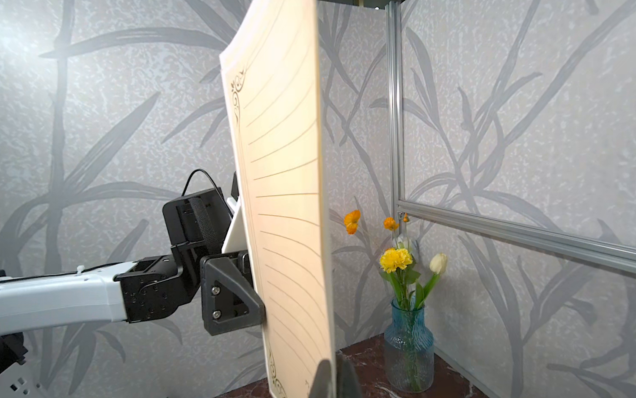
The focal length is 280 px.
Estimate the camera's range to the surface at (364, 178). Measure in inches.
34.5 inches
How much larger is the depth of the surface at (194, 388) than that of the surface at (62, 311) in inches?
17.1 inches
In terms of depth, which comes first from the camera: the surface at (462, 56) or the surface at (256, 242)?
the surface at (256, 242)
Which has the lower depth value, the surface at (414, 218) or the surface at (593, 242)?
the surface at (593, 242)
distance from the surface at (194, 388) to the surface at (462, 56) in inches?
40.7 inches
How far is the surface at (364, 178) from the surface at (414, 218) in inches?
7.6 inches
